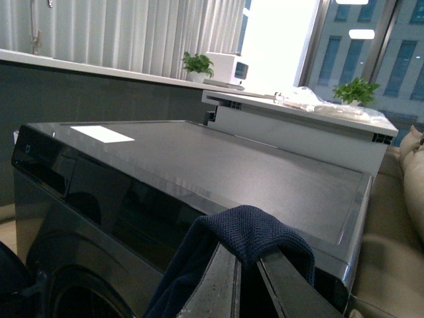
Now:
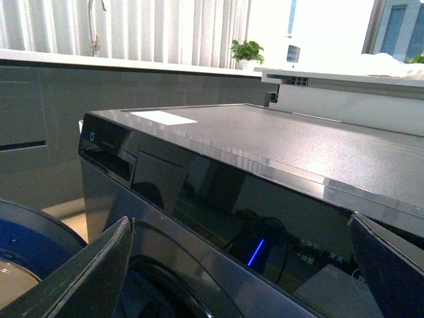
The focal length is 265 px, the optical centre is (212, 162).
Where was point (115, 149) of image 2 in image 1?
[51, 163]
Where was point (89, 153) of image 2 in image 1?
[24, 164]
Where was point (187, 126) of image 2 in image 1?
[124, 144]
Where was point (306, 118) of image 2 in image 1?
[237, 139]
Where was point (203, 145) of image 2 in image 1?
[134, 166]
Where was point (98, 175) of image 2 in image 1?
[32, 187]
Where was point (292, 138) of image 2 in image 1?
[217, 160]
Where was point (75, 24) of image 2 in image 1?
[13, 15]
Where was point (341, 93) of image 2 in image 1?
[268, 119]
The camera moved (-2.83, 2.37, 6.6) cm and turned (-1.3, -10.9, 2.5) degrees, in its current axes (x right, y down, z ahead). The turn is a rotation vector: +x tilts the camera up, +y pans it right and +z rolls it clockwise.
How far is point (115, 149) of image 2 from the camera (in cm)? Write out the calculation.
In image 1: (51, 163)
Lens distortion: small
Without the rotation = (51, 163) rotated by (1.3, 10.9, -2.5) degrees = (114, 163)
Parallax in y = 163 - 149 = 14 px
Pixels from centre = 163 - 162 = 1 px
Depth = (focal length * move down - pixels from centre * move ahead) / parallax = (265 * 2.37 - 1 * 6.6) / 14 = (628.05 - 6.6) / 14 = 621.45 / 14 = 44.4 cm
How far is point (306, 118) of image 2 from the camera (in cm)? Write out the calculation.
In image 1: (237, 139)
Lens distortion: small
Without the rotation = (237, 139) rotated by (1.3, 10.9, -2.5) degrees = (288, 130)
Parallax in x = 288 - 306 = -18 px
Pixels from centre = 288 - 212 = 76 px
Depth = (focal length * move right - pixels from centre * move ahead) / parallax = (265 * (-2.83) - 76 * 6.6) / (-18) = (-749.95 - 501.6) / (-18) = -1251.55 / (-18) = 69.5 cm
